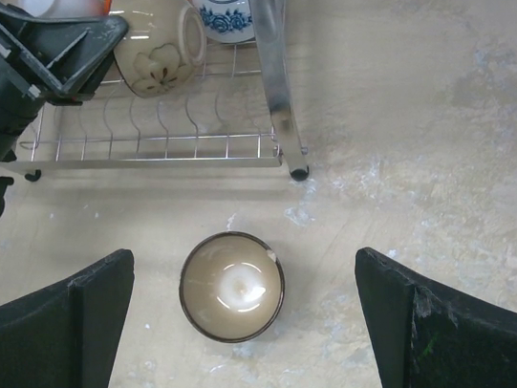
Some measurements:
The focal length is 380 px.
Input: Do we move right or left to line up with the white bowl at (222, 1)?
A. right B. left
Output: B
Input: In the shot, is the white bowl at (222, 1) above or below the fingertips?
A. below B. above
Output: B
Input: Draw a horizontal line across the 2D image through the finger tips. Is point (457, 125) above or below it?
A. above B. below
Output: A
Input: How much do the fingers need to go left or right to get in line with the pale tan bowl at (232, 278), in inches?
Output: left 0.6 inches
